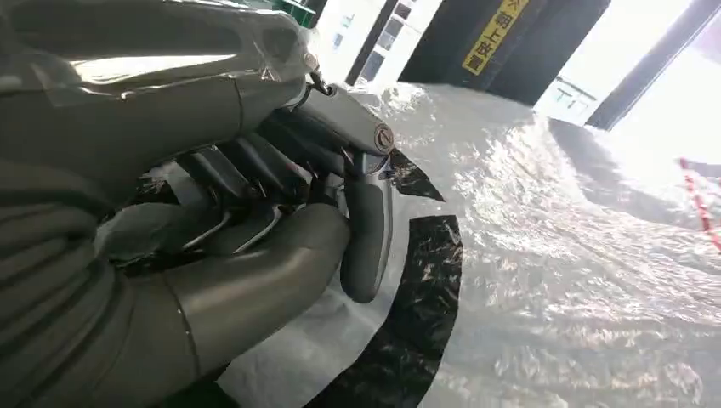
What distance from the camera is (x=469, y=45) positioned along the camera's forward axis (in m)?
0.393

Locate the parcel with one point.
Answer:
(552,255)

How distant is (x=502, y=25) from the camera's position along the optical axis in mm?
378

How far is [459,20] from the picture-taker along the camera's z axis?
1.287ft
